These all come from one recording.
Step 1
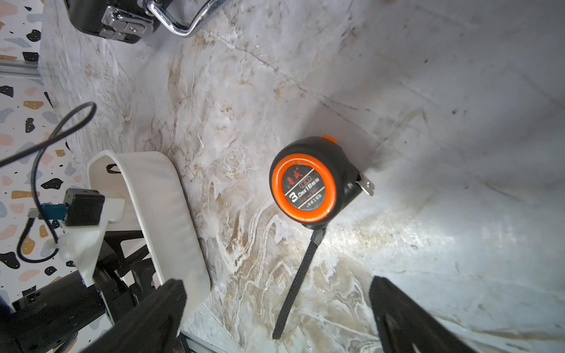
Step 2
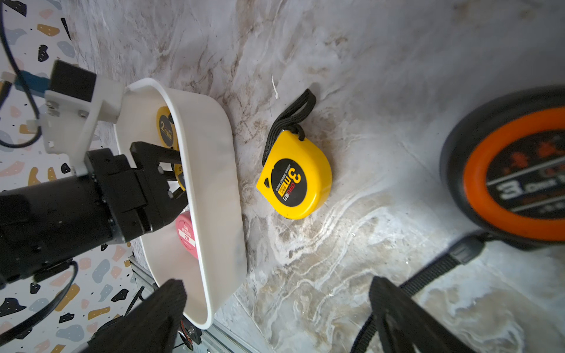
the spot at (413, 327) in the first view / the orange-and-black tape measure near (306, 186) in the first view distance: 7.8 centimeters
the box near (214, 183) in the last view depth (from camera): 18.9 centimeters
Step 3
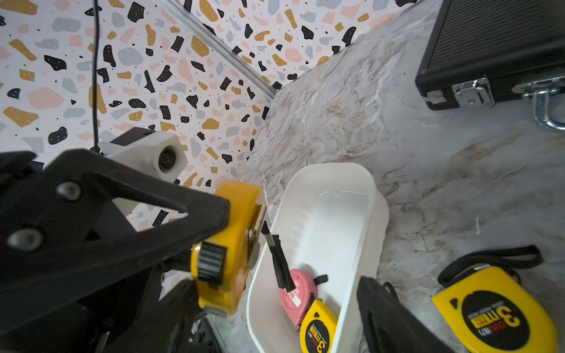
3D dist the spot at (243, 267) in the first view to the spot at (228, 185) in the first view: 9.9 centimeters
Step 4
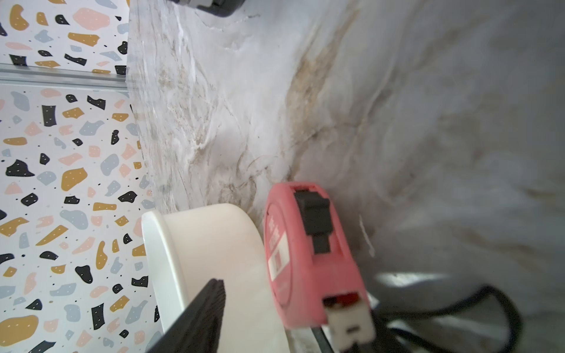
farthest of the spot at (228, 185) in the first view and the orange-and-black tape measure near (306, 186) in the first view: the spot at (228, 185) in the first view
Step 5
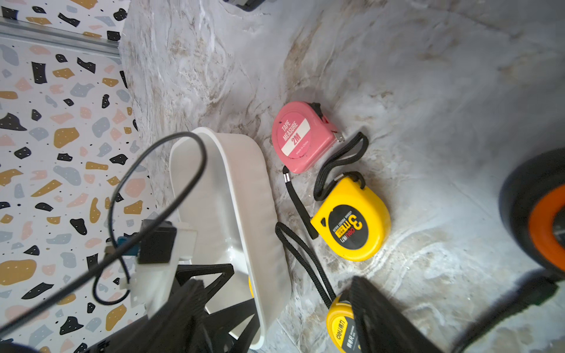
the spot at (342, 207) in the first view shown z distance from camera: 12.3 centimeters
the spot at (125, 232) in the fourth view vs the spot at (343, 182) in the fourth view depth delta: 47.7 centimeters
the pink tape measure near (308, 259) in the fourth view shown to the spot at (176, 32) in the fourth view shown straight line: 26.2 centimeters
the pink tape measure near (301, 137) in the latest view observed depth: 18.5 centimeters
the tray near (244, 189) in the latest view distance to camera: 20.5 centimeters
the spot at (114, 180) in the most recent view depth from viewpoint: 61.4 centimeters
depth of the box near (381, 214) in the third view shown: 22.7 centimeters
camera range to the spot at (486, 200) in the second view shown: 7.9 centimeters
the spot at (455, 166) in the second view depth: 8.2 centimeters
